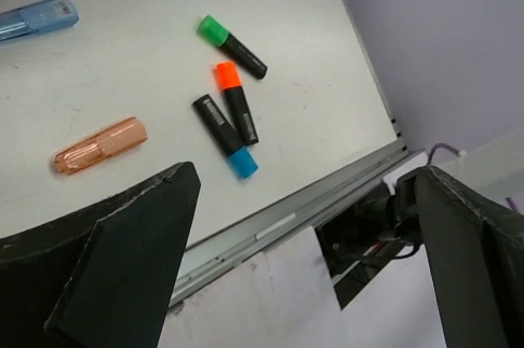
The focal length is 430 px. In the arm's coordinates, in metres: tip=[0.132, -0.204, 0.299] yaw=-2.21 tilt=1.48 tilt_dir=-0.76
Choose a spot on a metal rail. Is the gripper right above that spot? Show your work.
Metal rail: pixel (265, 224)
Going straight down, the gripper lands at: (19, 275)
Error right in the picture ≈ 0.233 m
Error up in the picture ≈ 0.094 m
Picture right, in the arm's axes = (cos(yaw), sin(yaw)) = (cos(-2.21), sin(-2.21)) = (-0.597, -0.803)
Picture up, in the arm's axes = (-sin(yaw), cos(yaw)) = (0.803, -0.597)
Move = error right · picture right + error up · picture up = 0.233 · (-0.597, -0.803) + 0.094 · (0.803, -0.597) = (-0.064, -0.243) m
New position = tip + move = (0.132, -0.204) + (-0.064, -0.243) = (0.068, -0.447) m
Distance to move = √((-0.064)² + (-0.243)²) = 0.251 m
Lined up (within 0.02 m)? 0.251 ≥ 0.02, so no
